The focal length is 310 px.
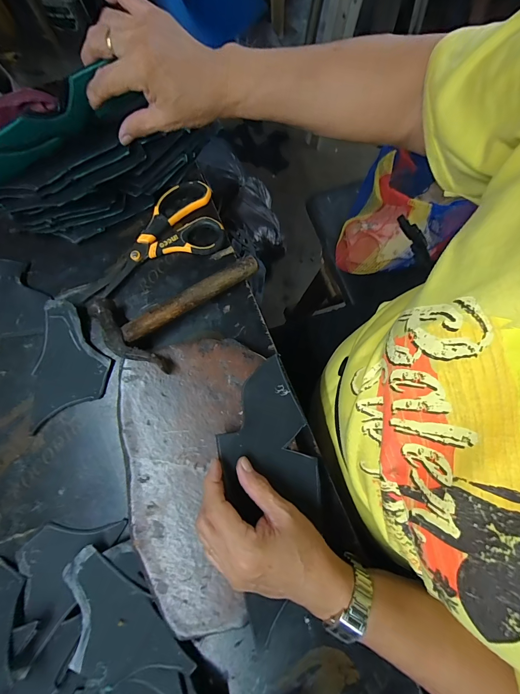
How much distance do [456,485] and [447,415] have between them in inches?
1.66

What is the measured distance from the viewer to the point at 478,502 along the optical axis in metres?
0.179

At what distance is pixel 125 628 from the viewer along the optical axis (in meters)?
0.284

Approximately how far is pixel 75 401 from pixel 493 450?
1.230 ft

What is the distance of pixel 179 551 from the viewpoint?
29.6 cm

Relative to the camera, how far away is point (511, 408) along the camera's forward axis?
0.168m

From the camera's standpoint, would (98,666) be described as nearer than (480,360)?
No

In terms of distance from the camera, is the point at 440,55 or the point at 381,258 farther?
the point at 381,258

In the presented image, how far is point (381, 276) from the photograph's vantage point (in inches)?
22.21

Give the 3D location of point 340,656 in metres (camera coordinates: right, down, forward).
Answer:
(0.077, 0.297, 0.296)

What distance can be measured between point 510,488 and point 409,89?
331mm

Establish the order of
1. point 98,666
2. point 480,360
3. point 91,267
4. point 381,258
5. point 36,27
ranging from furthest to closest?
point 36,27 → point 381,258 → point 91,267 → point 98,666 → point 480,360

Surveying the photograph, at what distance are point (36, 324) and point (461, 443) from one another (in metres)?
0.428

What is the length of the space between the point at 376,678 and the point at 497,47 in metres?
0.518

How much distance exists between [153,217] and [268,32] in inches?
60.74

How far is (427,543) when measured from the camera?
0.685 ft

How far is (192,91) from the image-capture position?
0.284 meters

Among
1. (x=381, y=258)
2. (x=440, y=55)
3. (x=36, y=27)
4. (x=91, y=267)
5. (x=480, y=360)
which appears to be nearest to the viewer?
(x=480, y=360)

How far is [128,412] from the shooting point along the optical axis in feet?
1.056

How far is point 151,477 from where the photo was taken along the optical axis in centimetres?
30.8

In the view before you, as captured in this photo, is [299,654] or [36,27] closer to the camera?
[299,654]

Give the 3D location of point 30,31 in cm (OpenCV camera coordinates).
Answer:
(-103.3, -141.8, 138.4)

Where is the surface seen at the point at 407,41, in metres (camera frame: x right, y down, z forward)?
(0.130, -0.269, 0.271)
